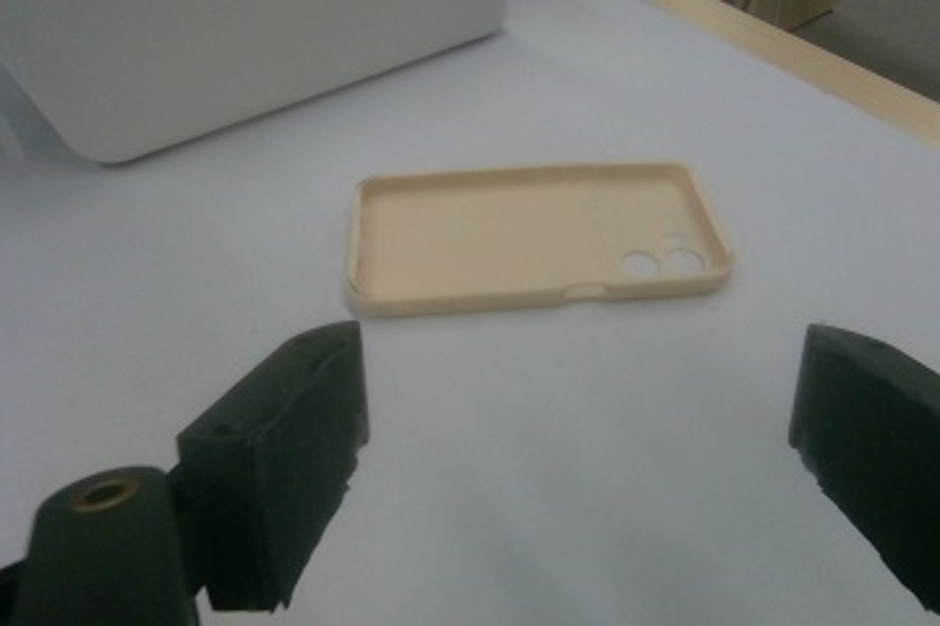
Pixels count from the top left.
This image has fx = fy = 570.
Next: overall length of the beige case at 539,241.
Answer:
about 0.17 m
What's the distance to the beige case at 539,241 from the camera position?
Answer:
about 0.26 m
